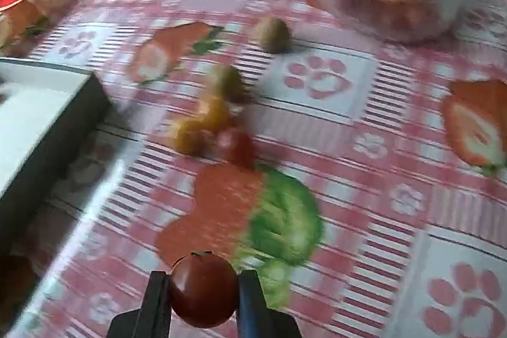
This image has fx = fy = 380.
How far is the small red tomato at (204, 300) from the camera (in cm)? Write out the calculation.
Actual span ≈ 2.5 cm
Edges: (204, 252), (204, 328)
Span in the image = 328 - 252 = 76 px
Distance = focal length * actual span / span in the image = 380 * 2.5 / 76 = 12.5 cm
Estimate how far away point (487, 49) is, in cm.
21.3
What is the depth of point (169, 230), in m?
0.213
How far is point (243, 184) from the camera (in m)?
0.215
